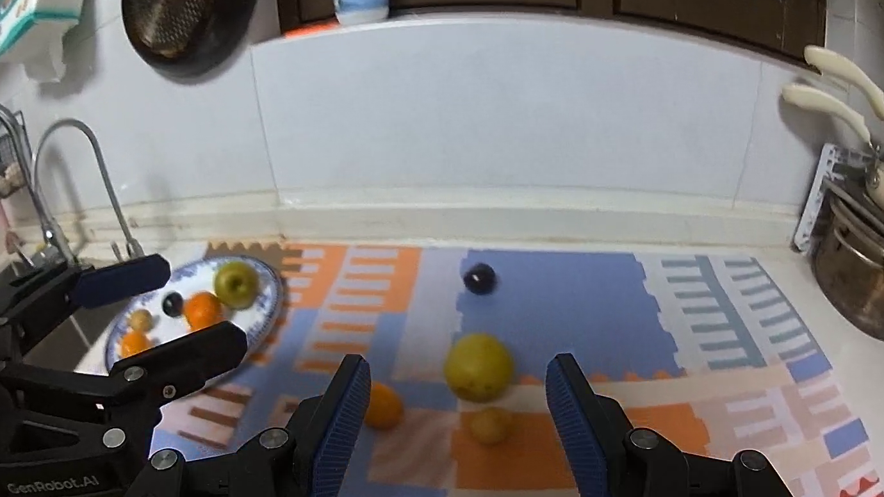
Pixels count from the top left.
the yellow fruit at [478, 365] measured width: 5 centimeters.
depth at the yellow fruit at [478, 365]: 25 centimeters.
